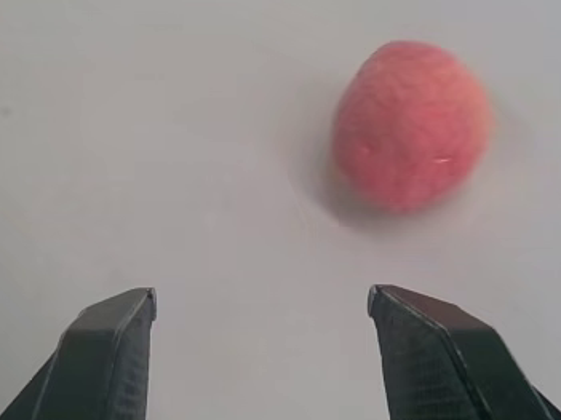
Locate the peach with one point.
Answer:
(413, 126)
